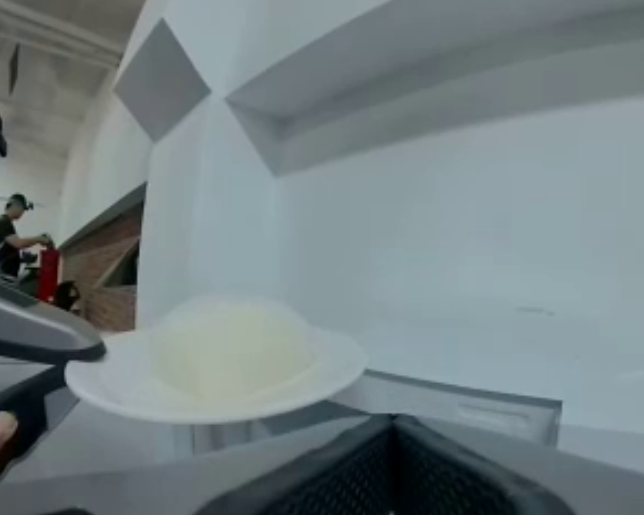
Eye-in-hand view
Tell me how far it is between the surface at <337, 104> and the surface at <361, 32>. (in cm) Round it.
Roughly 21 cm.

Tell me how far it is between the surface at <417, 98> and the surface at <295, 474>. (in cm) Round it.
Roughly 60 cm.

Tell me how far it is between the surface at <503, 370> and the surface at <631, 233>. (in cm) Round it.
Roughly 25 cm.

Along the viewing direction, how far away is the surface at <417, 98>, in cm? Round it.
Roughly 54 cm.

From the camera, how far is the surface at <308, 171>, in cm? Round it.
Roughly 73 cm.

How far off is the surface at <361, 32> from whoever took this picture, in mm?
Roughly 479 mm.

